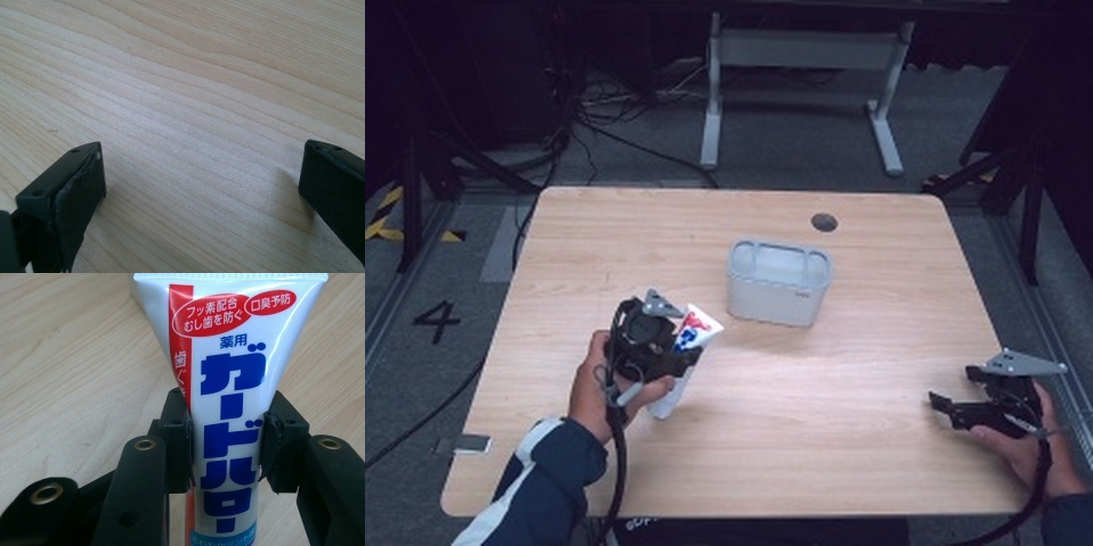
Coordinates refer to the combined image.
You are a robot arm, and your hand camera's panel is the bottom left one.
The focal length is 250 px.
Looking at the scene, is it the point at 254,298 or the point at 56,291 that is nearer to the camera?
the point at 254,298

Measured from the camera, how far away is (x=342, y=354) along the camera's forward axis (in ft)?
0.766

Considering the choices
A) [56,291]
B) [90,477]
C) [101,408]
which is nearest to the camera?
[90,477]

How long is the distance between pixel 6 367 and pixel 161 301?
200 millimetres

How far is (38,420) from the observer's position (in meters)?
0.202

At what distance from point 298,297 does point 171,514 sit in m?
0.157

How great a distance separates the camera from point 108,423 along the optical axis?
20.2cm

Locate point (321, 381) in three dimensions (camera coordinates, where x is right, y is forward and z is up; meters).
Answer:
(0.130, 0.221, 0.026)

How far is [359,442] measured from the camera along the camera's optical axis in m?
0.199

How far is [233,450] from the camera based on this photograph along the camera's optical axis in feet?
0.299

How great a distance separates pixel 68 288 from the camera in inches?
10.07

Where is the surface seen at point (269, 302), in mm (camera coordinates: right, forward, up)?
(27, 74, 33)

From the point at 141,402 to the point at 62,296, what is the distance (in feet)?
0.462

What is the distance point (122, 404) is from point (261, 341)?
151 mm

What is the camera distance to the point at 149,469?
6.6 centimetres

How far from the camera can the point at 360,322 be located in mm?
250

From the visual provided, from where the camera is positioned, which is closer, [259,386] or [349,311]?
[259,386]
